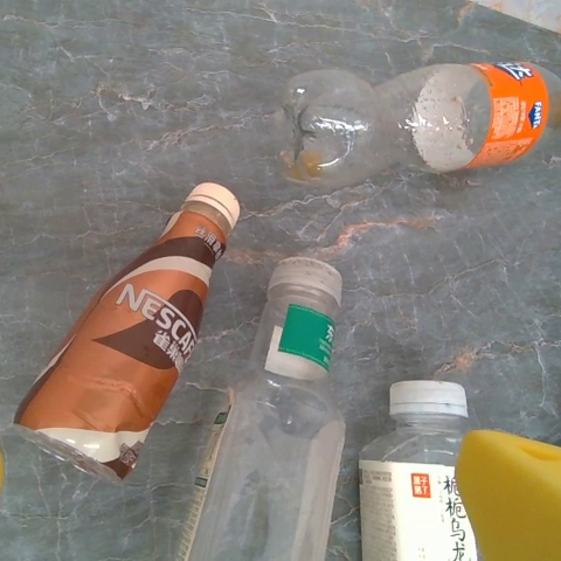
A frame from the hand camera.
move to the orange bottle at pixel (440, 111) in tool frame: right: 13.1cm / up: 4.3cm / forward: 23.5cm
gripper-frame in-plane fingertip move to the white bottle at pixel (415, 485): right: 9.2cm / down: 11.5cm
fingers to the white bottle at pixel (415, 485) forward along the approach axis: 8.9cm
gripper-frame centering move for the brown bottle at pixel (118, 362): left: 4.6cm / down: 4.3cm
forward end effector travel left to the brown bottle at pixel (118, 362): 9.0cm
